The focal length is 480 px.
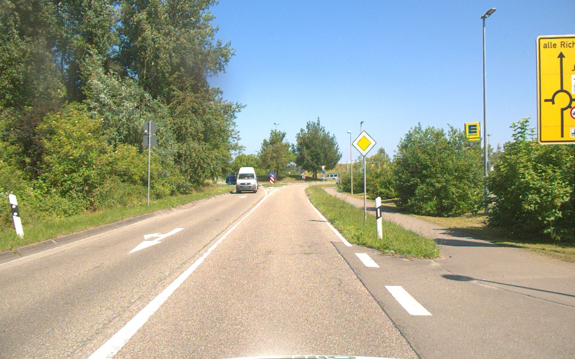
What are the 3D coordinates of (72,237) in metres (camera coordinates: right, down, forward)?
(-5.12, 1.35, 11.23)

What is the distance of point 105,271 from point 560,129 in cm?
938

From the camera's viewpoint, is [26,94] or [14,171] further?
[26,94]

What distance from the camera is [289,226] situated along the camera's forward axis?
14.4 meters

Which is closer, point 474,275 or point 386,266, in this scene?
point 474,275

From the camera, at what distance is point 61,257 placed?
9.06m

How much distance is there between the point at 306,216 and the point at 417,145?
26.6 feet

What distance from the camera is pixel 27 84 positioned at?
2894 centimetres

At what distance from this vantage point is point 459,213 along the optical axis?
21.3 m

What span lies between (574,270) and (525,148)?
5412 mm

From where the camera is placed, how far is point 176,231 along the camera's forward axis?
13.3 m

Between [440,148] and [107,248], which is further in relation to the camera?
[440,148]

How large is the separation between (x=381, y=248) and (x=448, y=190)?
1247 cm

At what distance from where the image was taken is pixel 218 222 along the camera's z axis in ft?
51.4

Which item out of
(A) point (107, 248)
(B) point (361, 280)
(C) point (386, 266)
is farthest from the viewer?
(A) point (107, 248)

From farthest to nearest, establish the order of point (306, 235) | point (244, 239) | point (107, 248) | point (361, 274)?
point (306, 235) → point (244, 239) → point (107, 248) → point (361, 274)

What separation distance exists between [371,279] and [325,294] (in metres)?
1.19

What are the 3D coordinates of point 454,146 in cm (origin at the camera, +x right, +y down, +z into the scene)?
(757, -132, 2250)

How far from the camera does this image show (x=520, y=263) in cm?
876

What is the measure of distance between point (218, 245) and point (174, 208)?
1147 cm

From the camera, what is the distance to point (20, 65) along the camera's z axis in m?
31.0

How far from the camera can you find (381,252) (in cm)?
991

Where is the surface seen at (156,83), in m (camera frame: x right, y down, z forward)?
(-10.88, -7.16, 38.73)
